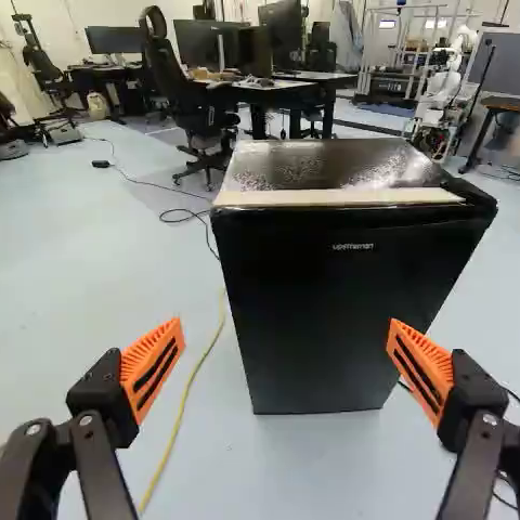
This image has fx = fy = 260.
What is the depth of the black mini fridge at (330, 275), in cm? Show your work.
Physical size ~ 46.0 cm
Opposite edges: (223, 278), (461, 273)
Apparent size = sqrt((461 - 223)**2 + (278 - 273)**2) = 238 px
Depth = focal length * physical size / apparent size = 260 * 46.0 / 238 = 50.3 cm
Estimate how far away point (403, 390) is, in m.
0.99
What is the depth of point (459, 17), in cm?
448.7
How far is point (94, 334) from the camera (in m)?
1.20
